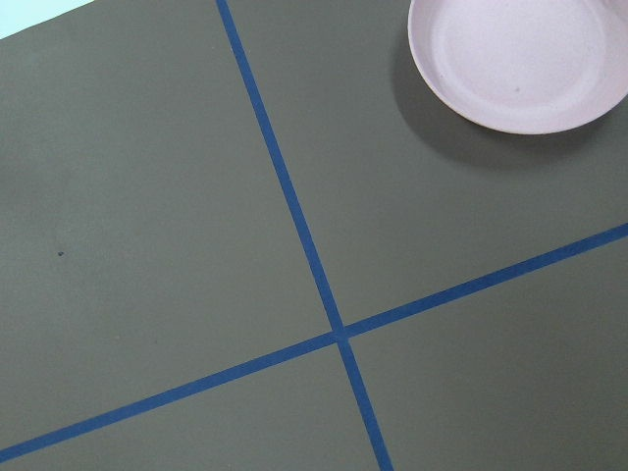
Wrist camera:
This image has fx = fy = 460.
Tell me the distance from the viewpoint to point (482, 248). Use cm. 37.9 centimeters or so.
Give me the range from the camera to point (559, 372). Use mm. Point (559, 372) sits about 356 millimeters away.
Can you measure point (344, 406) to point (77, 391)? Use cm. 22.8 centimeters
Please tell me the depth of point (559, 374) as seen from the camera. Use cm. Close to 35.6 centimeters.
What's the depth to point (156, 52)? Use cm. Its depth is about 44.3 centimeters.
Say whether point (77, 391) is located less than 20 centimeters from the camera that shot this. Nope.
